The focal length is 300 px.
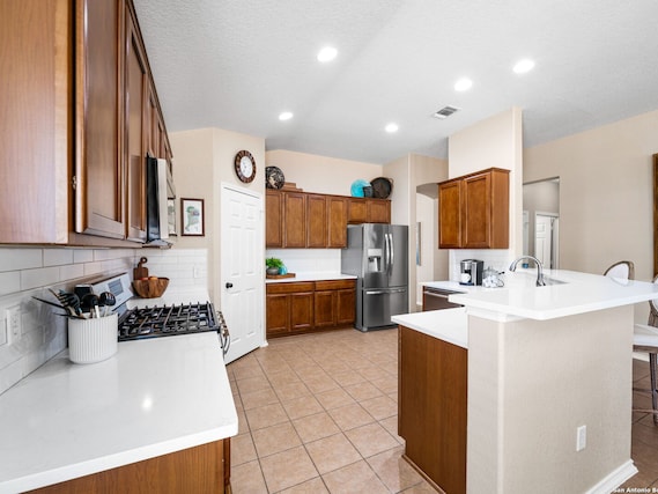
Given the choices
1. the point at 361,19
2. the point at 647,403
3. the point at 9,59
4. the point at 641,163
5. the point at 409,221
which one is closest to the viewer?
the point at 9,59

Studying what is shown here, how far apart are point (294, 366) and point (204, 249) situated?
162 cm

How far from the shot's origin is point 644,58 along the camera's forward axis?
233 cm

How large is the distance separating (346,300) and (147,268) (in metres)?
2.76

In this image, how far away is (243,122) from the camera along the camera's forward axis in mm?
3357

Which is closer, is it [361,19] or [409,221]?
[361,19]

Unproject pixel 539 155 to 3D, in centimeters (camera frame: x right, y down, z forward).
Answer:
(309, -134, 431)

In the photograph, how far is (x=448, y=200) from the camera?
3.95 meters

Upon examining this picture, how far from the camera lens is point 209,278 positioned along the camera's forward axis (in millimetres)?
3416

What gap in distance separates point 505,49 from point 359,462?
3.08m

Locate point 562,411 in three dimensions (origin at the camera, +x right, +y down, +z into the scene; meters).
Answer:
(1.09, 0.76, 1.36)

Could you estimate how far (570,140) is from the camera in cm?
390

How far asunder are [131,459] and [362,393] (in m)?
2.31

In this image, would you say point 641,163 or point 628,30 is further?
point 641,163

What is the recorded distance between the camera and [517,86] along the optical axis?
2.78m

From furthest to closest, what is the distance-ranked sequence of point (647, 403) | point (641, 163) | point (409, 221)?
1. point (409, 221)
2. point (641, 163)
3. point (647, 403)

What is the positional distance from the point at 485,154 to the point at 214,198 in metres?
3.19

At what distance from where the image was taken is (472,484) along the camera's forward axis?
1.34 metres

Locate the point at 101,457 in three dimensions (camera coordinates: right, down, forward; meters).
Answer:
(-0.48, 0.45, 0.67)

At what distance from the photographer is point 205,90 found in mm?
2598

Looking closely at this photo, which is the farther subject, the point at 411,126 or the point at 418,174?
the point at 418,174

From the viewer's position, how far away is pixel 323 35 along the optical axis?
6.61ft

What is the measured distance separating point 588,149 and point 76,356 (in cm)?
524
